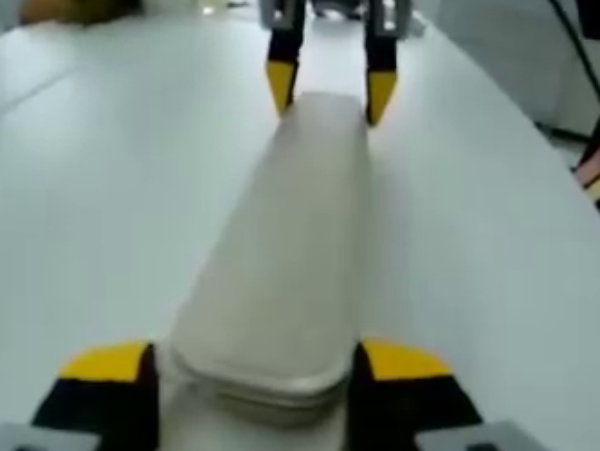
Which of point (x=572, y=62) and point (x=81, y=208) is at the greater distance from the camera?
Point (x=572, y=62) is the farther one.
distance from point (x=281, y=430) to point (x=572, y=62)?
About 266.1 cm.
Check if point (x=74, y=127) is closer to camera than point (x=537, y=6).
Yes.
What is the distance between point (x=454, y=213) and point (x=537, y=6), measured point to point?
That's roughly 232.4 cm.
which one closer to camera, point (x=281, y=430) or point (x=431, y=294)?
The closer one is point (x=281, y=430).
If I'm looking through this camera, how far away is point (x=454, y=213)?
Looks like 21.8 cm.
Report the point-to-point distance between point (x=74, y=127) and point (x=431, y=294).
I'd say 29.6 cm.
